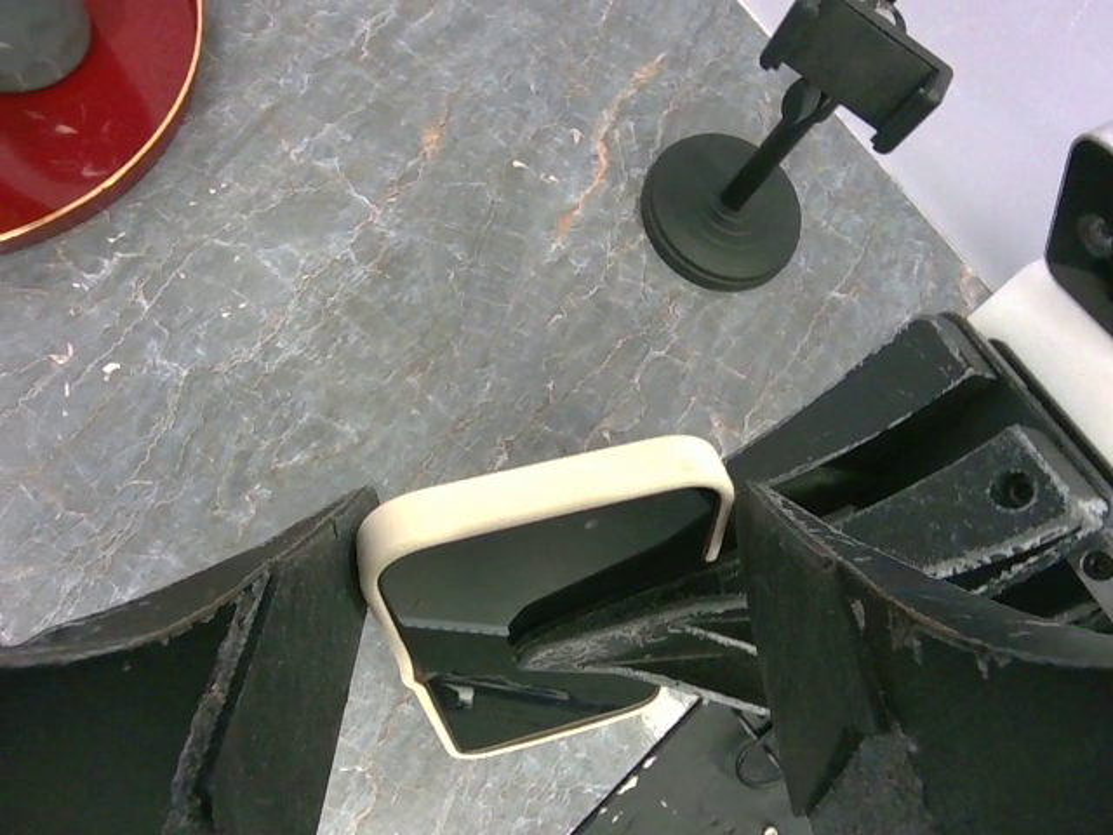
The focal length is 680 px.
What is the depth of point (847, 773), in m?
0.096
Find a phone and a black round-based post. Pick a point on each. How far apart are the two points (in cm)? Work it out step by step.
Phone: pixel (461, 557), depth ≈ 12.6 cm
Black round-based post: pixel (720, 207), depth ≈ 44.9 cm
Gap across the image ≈ 20.5 cm
Depth gap = 44.9 − 12.6 = 32.3 cm
Distance = √(gap across the image² + depth gap²) = √(20.5² + 32.3²) = 38.3 cm
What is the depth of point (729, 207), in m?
0.449
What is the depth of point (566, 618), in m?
0.159
